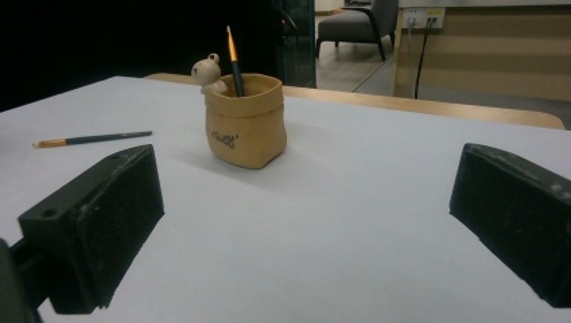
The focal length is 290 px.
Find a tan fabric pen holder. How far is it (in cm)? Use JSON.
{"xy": [247, 136], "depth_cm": 27.6}
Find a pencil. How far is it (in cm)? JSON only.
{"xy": [54, 143], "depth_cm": 37.5}
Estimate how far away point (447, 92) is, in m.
1.447
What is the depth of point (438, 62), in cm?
138.0
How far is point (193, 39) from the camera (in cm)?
152.5
